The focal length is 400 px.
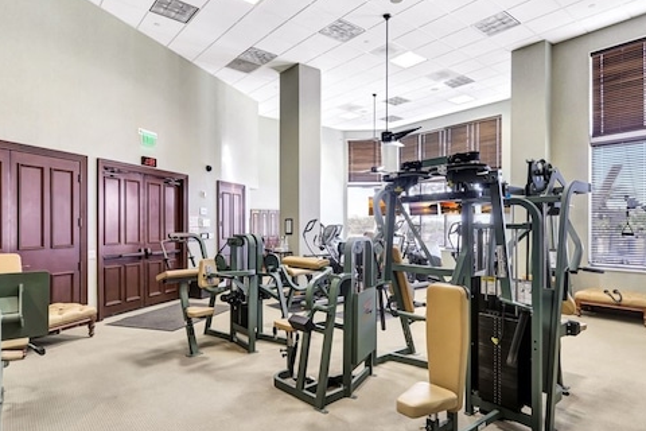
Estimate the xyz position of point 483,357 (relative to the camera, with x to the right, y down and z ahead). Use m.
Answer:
(1.20, 1.06, 2.89)

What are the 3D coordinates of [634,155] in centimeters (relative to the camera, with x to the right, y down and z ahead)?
(486, -92, 619)

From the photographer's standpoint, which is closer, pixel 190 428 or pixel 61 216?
pixel 190 428

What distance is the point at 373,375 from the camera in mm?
3744

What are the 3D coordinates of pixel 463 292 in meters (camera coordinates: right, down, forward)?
(0.80, 0.44, 2.23)

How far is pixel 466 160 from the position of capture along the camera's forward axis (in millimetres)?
3044

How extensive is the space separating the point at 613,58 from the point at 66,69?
8150mm

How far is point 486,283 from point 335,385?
60.9 inches

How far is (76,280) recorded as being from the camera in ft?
18.8

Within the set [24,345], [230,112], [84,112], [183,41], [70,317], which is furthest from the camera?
[230,112]

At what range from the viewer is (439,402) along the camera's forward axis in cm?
209

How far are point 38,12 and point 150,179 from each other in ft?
8.79

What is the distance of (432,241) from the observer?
436 inches

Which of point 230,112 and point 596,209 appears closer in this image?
point 596,209

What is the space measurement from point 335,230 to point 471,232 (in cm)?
423

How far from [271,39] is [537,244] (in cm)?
571

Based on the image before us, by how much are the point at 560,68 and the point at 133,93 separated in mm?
7134

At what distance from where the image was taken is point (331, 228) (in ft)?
24.2

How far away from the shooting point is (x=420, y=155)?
1147 centimetres

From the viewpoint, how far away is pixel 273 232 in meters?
11.3

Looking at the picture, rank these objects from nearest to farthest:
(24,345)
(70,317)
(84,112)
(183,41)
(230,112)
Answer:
(24,345), (70,317), (84,112), (183,41), (230,112)

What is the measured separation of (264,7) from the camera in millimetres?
5869

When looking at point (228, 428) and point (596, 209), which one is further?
point (596, 209)
